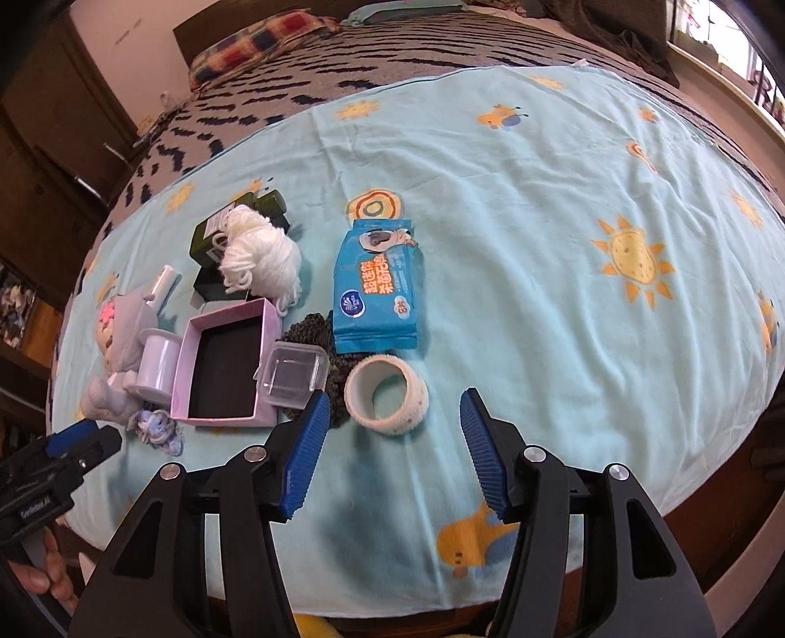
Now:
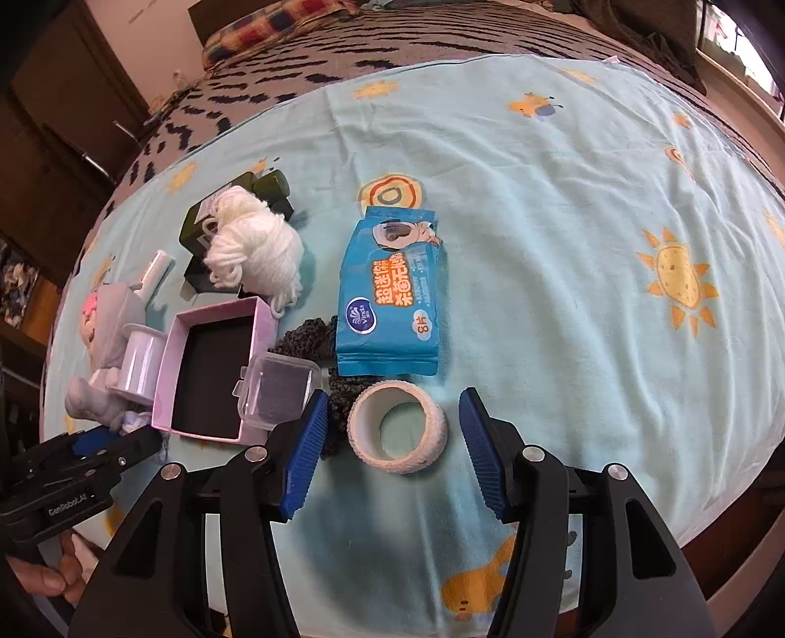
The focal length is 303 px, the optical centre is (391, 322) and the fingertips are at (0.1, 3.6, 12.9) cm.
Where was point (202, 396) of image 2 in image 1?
[216, 389]
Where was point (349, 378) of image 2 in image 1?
[346, 354]
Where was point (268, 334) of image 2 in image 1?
[275, 328]
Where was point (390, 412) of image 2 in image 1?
[380, 384]
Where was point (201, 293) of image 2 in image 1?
[209, 302]
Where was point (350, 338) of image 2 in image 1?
[344, 322]
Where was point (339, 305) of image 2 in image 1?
[334, 297]
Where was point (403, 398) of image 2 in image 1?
[389, 369]
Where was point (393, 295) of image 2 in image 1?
[377, 286]
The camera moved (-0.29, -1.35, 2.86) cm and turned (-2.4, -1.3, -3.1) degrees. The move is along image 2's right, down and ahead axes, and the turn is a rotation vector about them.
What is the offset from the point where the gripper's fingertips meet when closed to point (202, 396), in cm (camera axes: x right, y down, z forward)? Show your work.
In image 1: (216, 389)
Lens distortion: too large to triangulate
Estimated depth ≈ 15.1 cm
Right of the camera ≈ -11.2 cm
Down from the camera ≈ 4.4 cm
From the fingertips = (right, down, depth) − fingertips = (-11.2, 4.4, 15.1) − (0.1, 3.6, 12.9) = (-11.3, 0.8, 2.2) cm
Between the fingers? no
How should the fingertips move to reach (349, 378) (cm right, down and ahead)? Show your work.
In image 1: (346, 354)
Lens distortion: small
Corrected for the turn = (346, 354) rotated by (2.4, 1.3, 3.1) degrees = (352, 339)
Shift in y = 339 − 378 = -39 px
Pixels from centre = 339 − 322 = 17 px
Depth = (focal length × move down − pixels from centre × move ahead) ÷ shift = (303 × (-1.35) − 17 × 2.86) ÷ (-39) = (-409.05 − 48.62) ÷ (-39) = -457.67 ÷ (-39) = 11.7 cm
Right of the camera = (x − centre x) × depth ÷ focal length = (349 − 391) × 11.7 ÷ 303 = -1.6 cm
Down from the camera = (y − centre y) × depth ÷ focal length = (378 − 322) × 11.7 ÷ 303 = 2.2 cm
From the fingertips = (right, down, depth) − fingertips = (-1.6, 2.2, 11.7) − (0.1, 3.6, 12.9) = (-1.7, -1.4, -1.2) cm
Between the fingers? maybe
